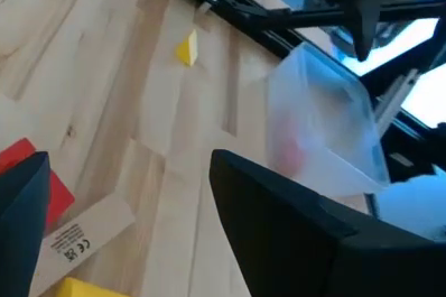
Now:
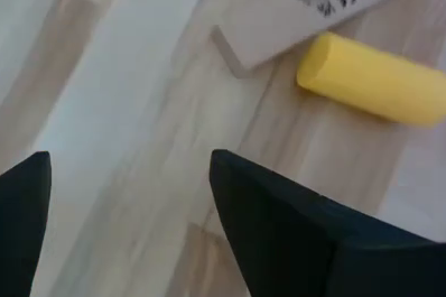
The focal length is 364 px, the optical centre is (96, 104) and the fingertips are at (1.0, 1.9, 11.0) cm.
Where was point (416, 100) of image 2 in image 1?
out of view
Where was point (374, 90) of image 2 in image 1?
out of view
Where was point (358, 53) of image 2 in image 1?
[90, 291]
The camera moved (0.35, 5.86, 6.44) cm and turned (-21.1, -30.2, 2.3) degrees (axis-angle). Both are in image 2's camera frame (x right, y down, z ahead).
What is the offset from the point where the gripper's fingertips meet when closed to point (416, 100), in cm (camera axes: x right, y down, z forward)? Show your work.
In image 1: out of view, so can't triangulate
Estimated depth ≈ 16.9 cm
Right of the camera ≈ 15.1 cm
Down from the camera ≈ -0.2 cm
From the fingertips = (right, down, depth) - fingertips = (15.1, -0.2, 16.9) - (1.0, 1.9, 11.0) = (14.1, -2.1, 5.9) cm
Between the fingers? no
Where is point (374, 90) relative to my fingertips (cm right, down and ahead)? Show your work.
In image 1: out of view, so can't triangulate
Estimated depth ≈ 17.2 cm
Right of the camera ≈ 13.3 cm
Down from the camera ≈ -0.7 cm
From the fingertips = (right, down, depth) - fingertips = (13.3, -0.7, 17.2) - (1.0, 1.9, 11.0) = (12.3, -2.6, 6.2) cm
Between the fingers? no
